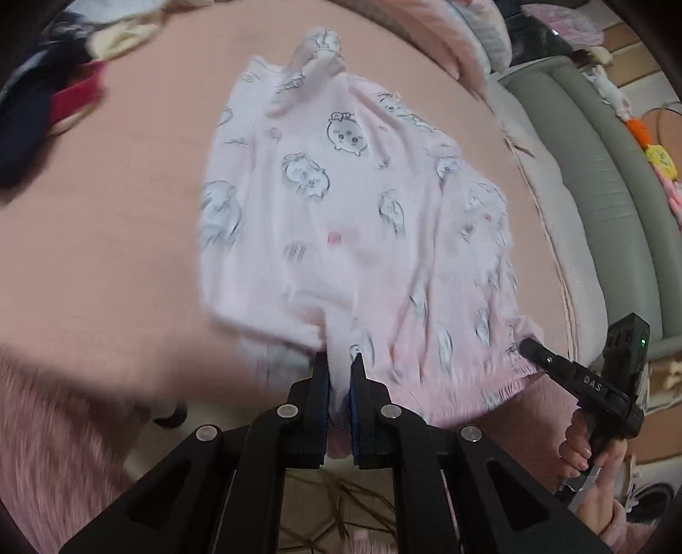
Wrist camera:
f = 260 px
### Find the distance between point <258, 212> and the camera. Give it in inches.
About 5 inches from the camera.

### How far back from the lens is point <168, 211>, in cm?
Approximately 13 centimetres.

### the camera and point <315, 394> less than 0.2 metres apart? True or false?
true

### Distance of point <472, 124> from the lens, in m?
Looks like 0.43 metres.

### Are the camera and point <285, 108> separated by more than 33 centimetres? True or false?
false

